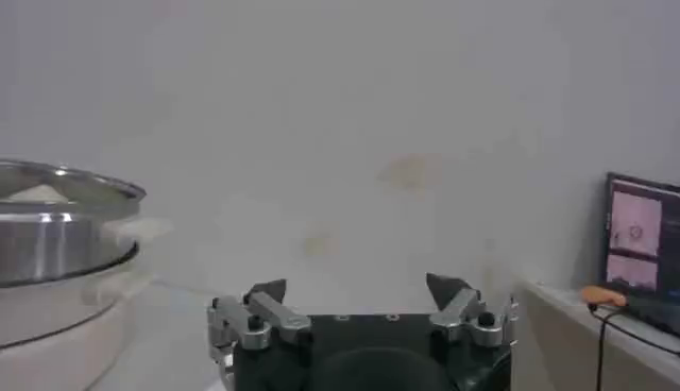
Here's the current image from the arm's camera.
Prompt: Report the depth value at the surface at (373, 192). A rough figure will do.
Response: 28 in.

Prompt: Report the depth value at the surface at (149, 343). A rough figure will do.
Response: 20 in.

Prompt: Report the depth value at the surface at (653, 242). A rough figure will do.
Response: 28 in.

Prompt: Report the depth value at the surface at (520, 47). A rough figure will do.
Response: 27 in.

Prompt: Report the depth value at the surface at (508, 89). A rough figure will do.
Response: 28 in.

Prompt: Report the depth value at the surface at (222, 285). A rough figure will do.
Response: 28 in.

